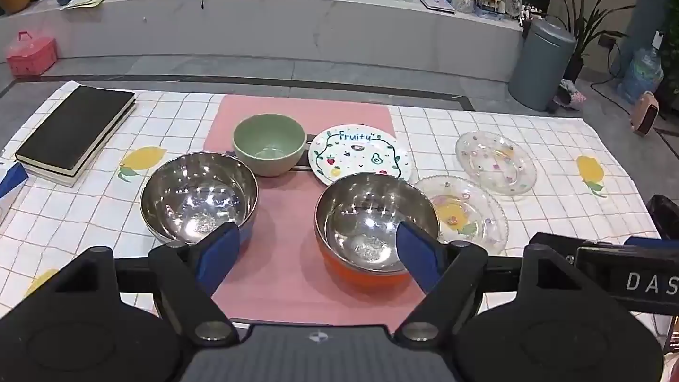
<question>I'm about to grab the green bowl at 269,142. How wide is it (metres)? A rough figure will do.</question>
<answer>Approx. 0.09 m</answer>
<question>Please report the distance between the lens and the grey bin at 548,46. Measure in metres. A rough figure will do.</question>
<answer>Approx. 1.26 m</answer>
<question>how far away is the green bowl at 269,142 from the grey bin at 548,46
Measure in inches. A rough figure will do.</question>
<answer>Approx. 55 in</answer>
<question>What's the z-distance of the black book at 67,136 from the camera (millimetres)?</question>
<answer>Approx. 455 mm</answer>
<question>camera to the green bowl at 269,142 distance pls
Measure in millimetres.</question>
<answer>Approx. 489 mm</answer>
